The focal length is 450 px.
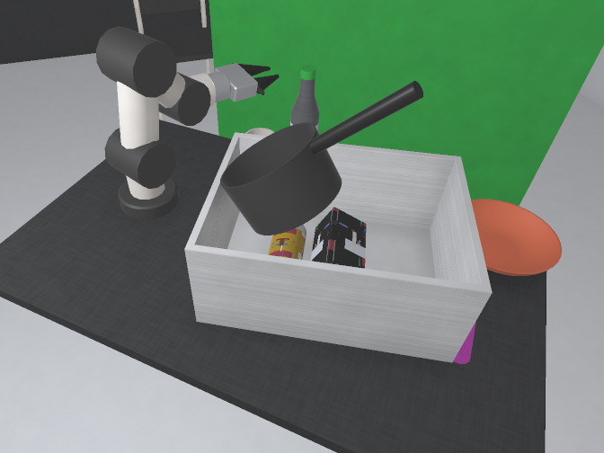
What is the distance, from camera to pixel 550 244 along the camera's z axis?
862 mm

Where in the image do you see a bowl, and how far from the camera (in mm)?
(515, 238), 904 mm

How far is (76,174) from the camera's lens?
2.34 m

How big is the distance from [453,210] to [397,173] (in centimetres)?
12.1

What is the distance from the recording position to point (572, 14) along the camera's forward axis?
3.262ft

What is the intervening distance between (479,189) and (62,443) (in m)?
1.49

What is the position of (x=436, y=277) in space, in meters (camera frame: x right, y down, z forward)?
(0.235, 0.089, 0.814)

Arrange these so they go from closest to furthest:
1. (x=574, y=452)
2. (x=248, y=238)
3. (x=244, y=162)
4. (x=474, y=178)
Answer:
(x=244, y=162) < (x=248, y=238) < (x=474, y=178) < (x=574, y=452)

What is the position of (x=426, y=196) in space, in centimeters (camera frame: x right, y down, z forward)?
(22.9, -5.6, 85.5)

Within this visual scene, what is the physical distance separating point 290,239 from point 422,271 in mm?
247

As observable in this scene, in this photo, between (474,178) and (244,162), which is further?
(474,178)

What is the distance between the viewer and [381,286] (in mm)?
602

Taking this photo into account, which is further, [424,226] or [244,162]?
[424,226]

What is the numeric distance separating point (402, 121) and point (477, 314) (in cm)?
78.4

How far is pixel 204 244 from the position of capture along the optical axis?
0.66 metres

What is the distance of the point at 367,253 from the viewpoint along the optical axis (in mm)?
851

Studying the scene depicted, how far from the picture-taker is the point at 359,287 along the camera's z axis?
0.61 metres

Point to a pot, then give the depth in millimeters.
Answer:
(302, 173), 635 millimeters

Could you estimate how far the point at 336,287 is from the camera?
2.018ft
